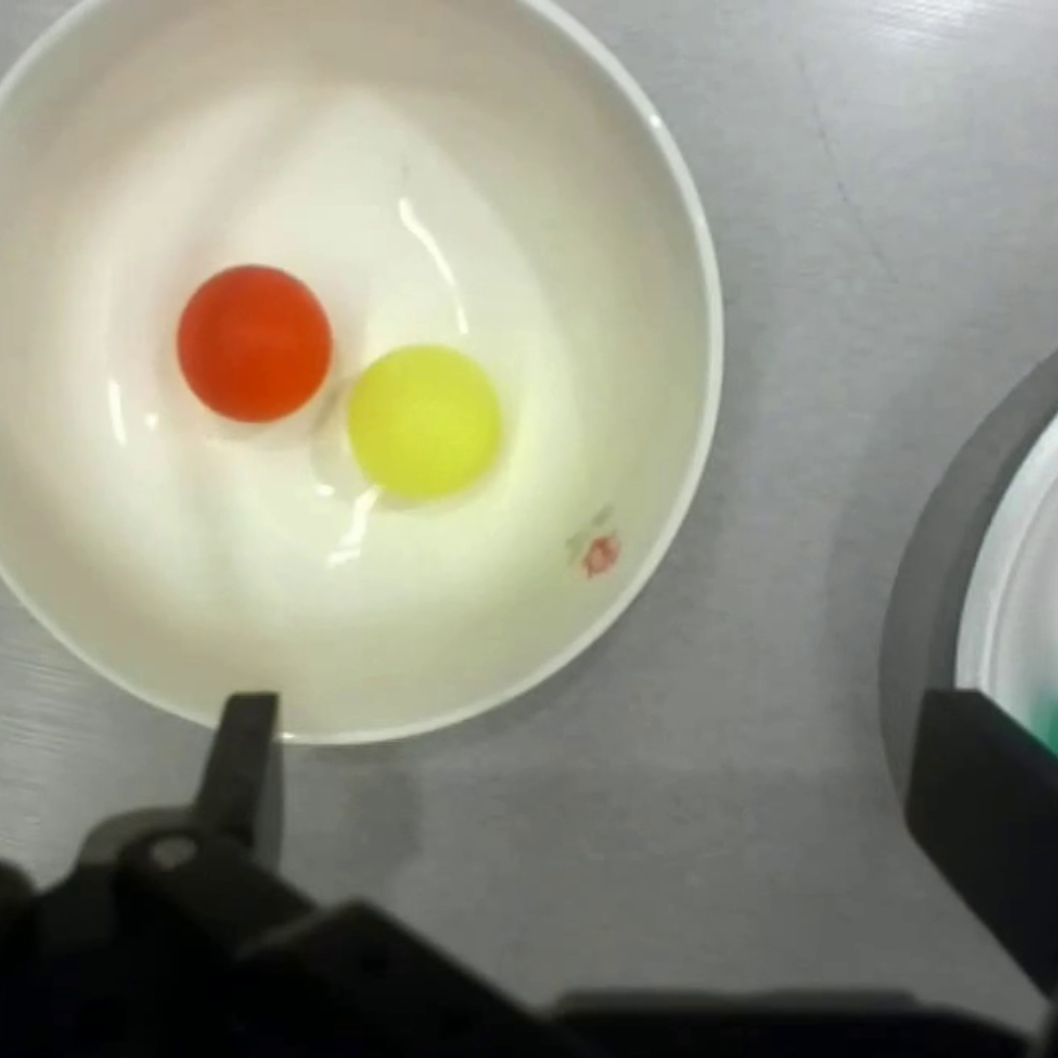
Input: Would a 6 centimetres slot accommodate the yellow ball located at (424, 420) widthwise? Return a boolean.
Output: True
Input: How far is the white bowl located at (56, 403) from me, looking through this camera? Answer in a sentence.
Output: The range from the camera to the white bowl located at (56, 403) is 30.6 centimetres.
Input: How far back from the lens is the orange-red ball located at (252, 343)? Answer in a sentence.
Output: The orange-red ball located at (252, 343) is at a depth of 29.0 centimetres.
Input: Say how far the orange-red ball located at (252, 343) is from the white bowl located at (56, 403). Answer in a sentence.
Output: The real-world distance between the orange-red ball located at (252, 343) and the white bowl located at (56, 403) is approximately 5.6 centimetres.
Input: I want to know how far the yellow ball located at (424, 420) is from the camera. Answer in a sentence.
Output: In camera coordinates, the yellow ball located at (424, 420) has a depth of 29.3 centimetres.
